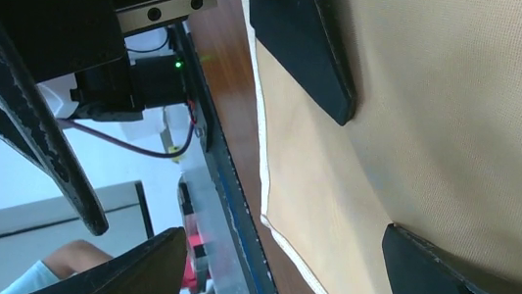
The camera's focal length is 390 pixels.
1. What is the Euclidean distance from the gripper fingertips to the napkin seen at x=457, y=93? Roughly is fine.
0.08m.
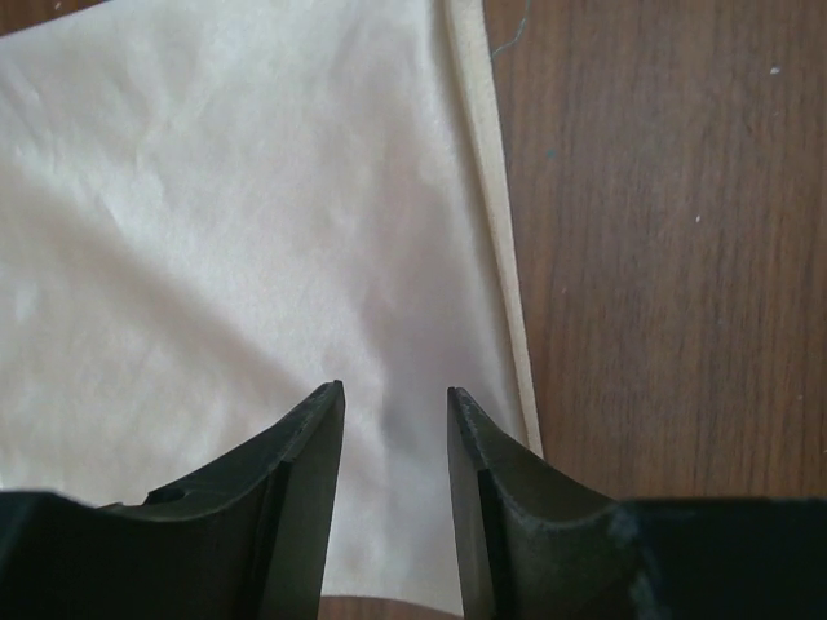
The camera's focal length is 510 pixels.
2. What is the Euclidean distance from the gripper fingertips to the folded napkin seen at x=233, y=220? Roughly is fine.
0.10m.
